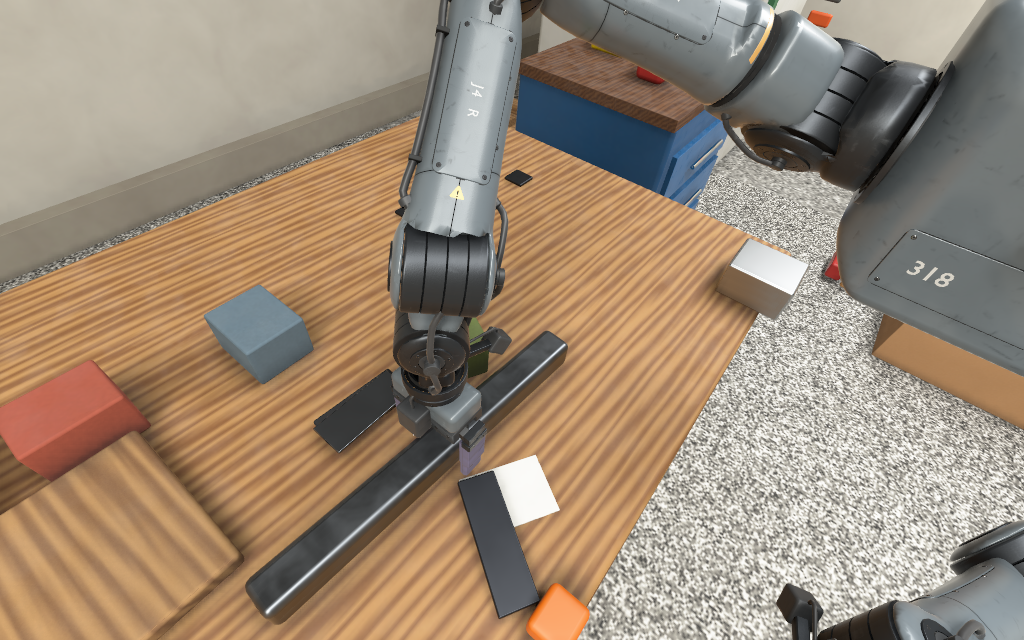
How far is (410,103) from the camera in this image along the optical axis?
308.9cm

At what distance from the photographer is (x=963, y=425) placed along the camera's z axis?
178.6 cm

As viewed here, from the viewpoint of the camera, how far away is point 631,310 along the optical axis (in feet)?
2.81

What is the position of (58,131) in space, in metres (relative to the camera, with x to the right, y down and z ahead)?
(-1.868, -0.776, 1.939)

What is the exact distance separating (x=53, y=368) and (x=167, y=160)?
2104mm

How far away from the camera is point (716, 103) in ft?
1.53

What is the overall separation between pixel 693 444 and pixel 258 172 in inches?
97.53

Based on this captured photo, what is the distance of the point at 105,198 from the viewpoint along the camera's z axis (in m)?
2.02

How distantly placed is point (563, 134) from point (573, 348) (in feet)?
3.72

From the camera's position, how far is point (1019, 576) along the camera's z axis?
16.94 inches

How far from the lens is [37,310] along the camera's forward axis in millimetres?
750

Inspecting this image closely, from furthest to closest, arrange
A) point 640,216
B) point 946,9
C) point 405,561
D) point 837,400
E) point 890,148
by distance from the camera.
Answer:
point 946,9 > point 837,400 > point 640,216 > point 405,561 > point 890,148

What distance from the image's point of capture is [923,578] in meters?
1.40

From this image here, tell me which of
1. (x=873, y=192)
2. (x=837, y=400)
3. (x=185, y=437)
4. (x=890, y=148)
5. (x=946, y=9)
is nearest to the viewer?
(x=890, y=148)

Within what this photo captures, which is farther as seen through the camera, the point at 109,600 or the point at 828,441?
the point at 828,441

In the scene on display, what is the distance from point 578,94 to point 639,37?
48.26 inches

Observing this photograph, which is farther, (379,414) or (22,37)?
(22,37)

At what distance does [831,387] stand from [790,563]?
30.73 inches

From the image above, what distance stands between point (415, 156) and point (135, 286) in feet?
2.34

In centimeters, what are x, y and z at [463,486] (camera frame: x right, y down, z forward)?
(-6.2, 21.2, 60.0)

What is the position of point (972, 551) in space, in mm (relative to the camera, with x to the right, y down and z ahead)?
(474, 238, 484)

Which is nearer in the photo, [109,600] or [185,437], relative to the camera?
[109,600]

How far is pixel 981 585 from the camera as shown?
1.324 ft
